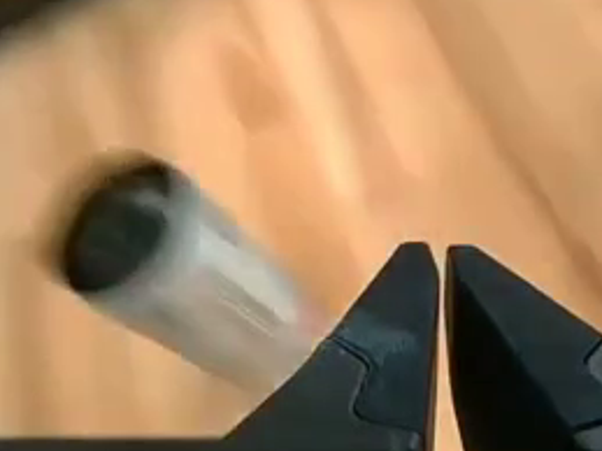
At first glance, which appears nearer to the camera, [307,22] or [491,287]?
[491,287]

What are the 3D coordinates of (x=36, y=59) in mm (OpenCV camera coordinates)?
(-197, -126, 581)

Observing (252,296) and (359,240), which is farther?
(359,240)

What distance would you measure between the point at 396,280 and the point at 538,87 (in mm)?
345

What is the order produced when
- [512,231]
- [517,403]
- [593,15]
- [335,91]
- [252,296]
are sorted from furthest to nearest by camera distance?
[335,91]
[593,15]
[512,231]
[252,296]
[517,403]

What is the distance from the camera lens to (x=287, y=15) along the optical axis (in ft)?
1.65

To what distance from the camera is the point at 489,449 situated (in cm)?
8.1

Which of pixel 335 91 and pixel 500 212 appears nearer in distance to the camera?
pixel 500 212

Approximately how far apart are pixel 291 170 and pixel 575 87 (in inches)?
6.63

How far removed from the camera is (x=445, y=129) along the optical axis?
1.367 feet

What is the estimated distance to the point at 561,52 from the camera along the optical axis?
407 mm

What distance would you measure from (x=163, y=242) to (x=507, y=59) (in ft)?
0.82

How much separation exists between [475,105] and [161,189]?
212 mm

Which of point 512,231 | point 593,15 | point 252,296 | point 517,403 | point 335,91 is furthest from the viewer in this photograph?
point 335,91

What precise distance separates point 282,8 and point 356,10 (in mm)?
56

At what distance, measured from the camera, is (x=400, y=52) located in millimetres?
451

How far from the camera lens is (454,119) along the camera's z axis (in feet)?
1.37

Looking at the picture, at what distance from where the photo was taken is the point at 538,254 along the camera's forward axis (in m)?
0.37

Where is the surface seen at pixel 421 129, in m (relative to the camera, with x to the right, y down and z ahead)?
(0.070, -0.055, 0.423)

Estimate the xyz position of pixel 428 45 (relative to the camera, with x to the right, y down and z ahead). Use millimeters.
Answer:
(78, -109, 445)

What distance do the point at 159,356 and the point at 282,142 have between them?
5.51 inches

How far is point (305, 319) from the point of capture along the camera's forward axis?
36.9 centimetres

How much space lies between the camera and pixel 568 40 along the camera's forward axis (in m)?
0.41
